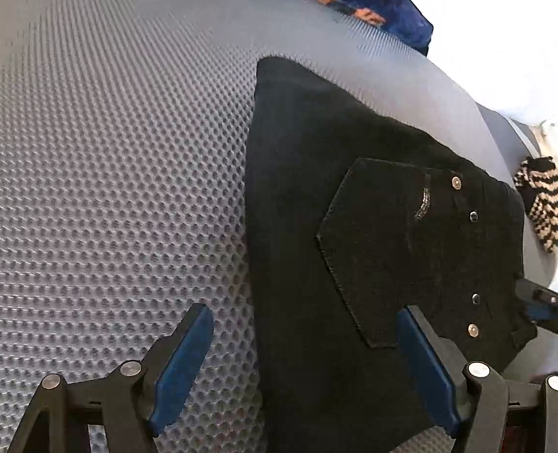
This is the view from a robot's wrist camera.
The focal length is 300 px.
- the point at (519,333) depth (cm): 19.8
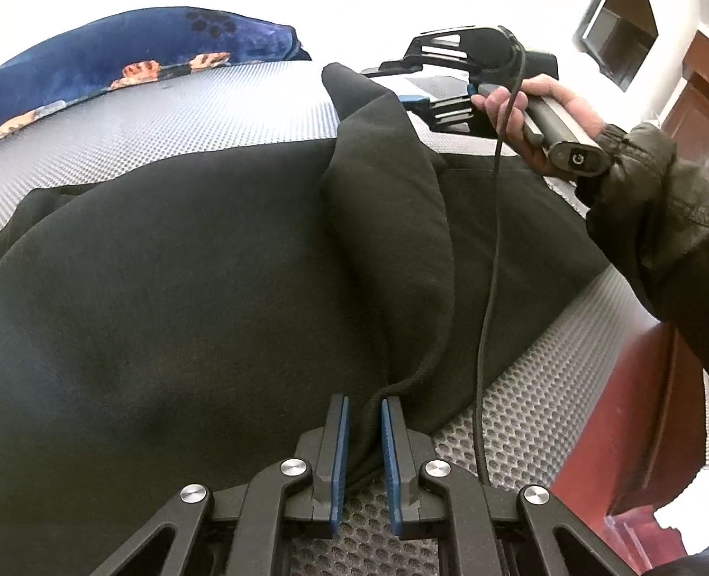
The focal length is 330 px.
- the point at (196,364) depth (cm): 12.0
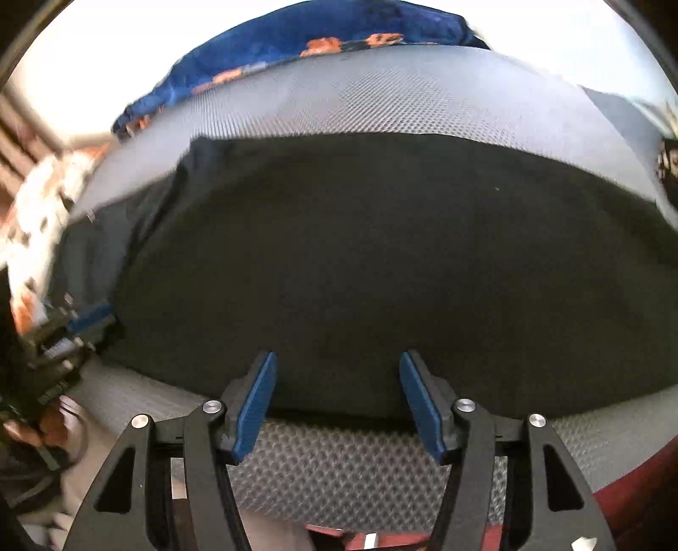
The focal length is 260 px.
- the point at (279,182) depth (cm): 19.1
